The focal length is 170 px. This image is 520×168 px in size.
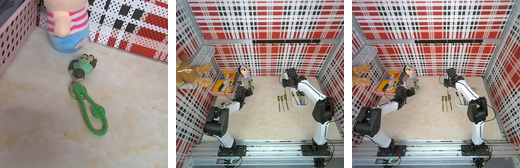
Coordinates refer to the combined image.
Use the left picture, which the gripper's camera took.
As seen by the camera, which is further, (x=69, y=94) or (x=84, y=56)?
(x=84, y=56)

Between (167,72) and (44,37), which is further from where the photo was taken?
(167,72)

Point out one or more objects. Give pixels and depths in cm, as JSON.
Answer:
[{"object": "green keychain", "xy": [90, 103], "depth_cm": 27.8}]

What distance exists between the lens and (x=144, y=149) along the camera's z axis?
26.2 cm

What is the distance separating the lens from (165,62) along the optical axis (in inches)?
18.37

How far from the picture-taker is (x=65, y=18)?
277mm

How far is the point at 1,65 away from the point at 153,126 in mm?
269

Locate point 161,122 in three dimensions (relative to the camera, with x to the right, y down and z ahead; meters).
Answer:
(0.140, 0.065, 0.303)

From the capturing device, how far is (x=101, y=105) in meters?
0.290

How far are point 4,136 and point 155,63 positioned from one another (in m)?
0.350

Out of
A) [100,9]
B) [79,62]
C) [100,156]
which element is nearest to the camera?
[100,156]

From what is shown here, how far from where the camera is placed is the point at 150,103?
323 millimetres

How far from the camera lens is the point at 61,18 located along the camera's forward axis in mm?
276

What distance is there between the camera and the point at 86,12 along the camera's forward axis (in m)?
0.308

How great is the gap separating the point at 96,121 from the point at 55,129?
0.067 meters

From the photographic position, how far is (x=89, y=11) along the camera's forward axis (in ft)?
1.266

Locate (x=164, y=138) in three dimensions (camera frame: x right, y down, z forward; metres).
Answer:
(0.138, 0.087, 0.284)

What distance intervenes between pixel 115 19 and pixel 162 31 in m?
0.118
